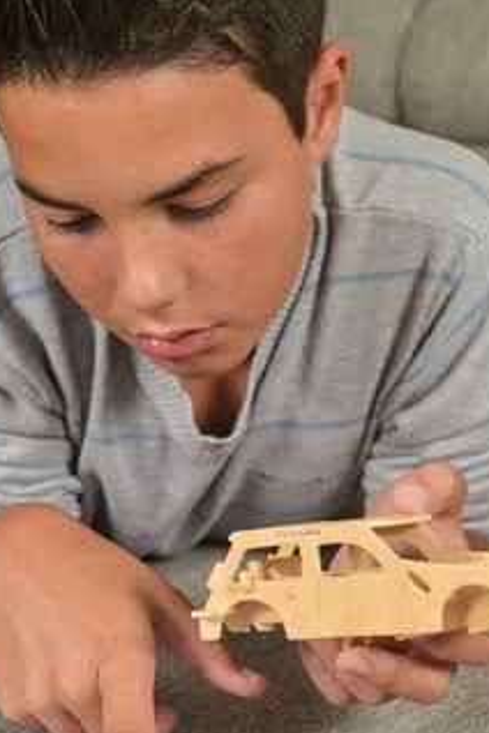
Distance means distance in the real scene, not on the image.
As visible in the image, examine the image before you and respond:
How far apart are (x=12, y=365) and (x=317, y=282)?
0.26m

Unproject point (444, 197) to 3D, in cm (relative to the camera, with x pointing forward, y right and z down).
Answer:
(125, 16, -14)

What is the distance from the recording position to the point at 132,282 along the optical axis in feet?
3.14

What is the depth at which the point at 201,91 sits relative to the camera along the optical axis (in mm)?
956

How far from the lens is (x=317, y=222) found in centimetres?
123

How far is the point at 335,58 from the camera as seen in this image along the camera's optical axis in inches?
44.3

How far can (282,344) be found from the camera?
4.11ft

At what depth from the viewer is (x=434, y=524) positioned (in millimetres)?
976

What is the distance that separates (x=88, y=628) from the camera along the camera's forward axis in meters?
0.95

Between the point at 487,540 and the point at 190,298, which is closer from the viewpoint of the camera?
the point at 190,298

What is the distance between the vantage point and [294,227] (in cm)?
106

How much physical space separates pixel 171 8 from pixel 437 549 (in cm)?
38

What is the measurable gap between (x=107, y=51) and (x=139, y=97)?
0.12ft

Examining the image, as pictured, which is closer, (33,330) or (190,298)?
(190,298)

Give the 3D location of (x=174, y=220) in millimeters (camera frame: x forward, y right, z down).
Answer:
(965, -45, -93)

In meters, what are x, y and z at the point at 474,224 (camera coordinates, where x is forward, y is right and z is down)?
(1.24, 0.19, -0.12)

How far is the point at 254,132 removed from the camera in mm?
991

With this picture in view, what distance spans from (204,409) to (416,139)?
11.7 inches

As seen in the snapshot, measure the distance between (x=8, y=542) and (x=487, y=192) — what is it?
1.70 feet

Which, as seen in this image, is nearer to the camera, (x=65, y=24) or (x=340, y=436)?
(x=65, y=24)

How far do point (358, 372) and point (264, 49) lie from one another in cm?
34
